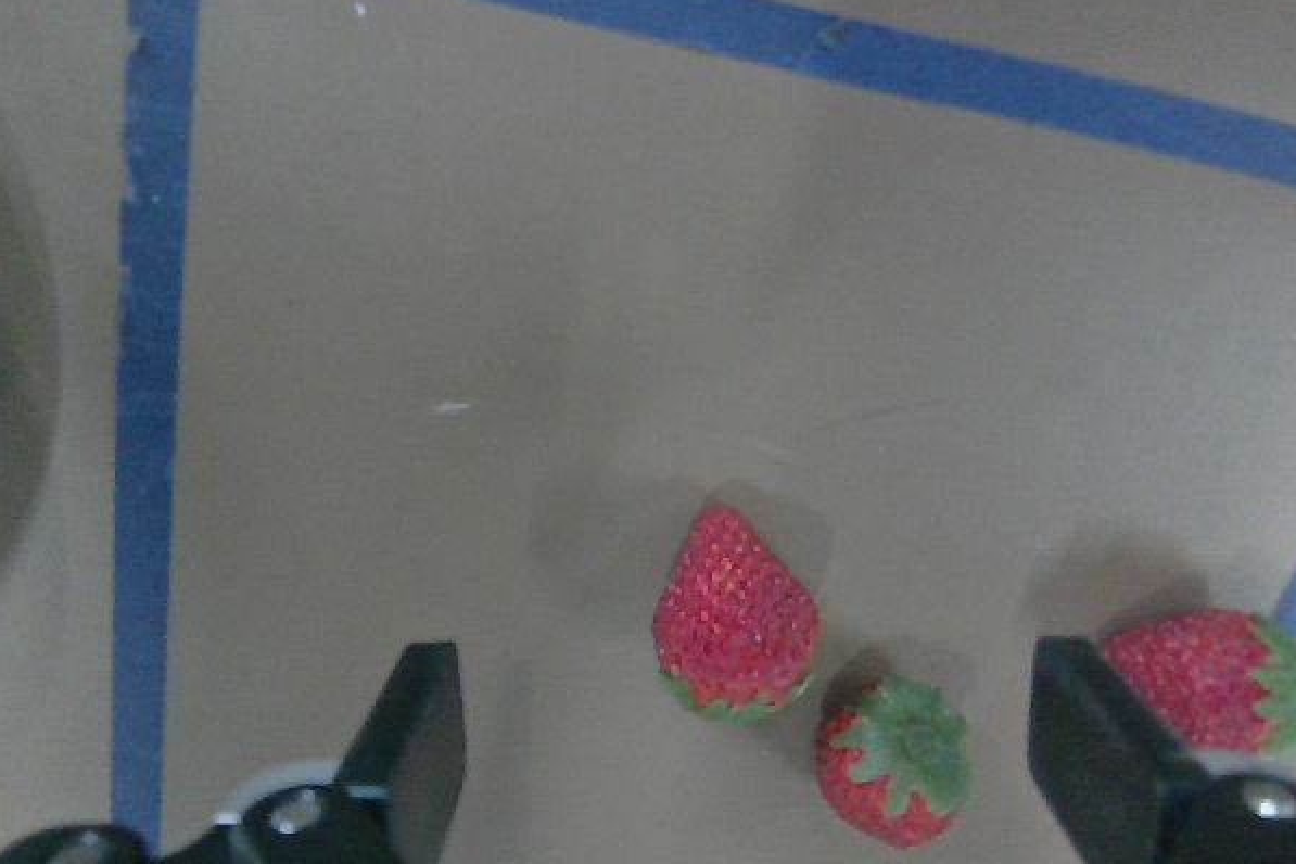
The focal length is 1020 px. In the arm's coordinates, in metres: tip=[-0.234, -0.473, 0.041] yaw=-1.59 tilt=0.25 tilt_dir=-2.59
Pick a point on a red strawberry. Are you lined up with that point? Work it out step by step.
Red strawberry: pixel (732, 619)
Going straight down, the gripper lands at: (720, 592)
Gap right in the picture: about 0.002 m
Gap up in the picture: about -0.004 m
Picture right, in the arm's axes = (cos(yaw), sin(yaw)) = (cos(-1.59), sin(-1.59)) = (-0.019, -1.000)
Picture up, in the arm's axes = (-sin(yaw), cos(yaw)) = (1.000, -0.019)
Move = gap right * picture right + gap up * picture up = 0.002 * (-0.019, -1.000) + (-0.004) * (1.000, -0.019) = (-0.004, -0.002) m
Goal = tip + move = (-0.234, -0.473) + (-0.004, -0.002) = (-0.238, -0.475) m
Distance to move = sqrt((-0.004)^2 + (-0.002)^2) = 0.004 m
Lined up (within 0.02 m)? 0.004 < 0.02, so yes
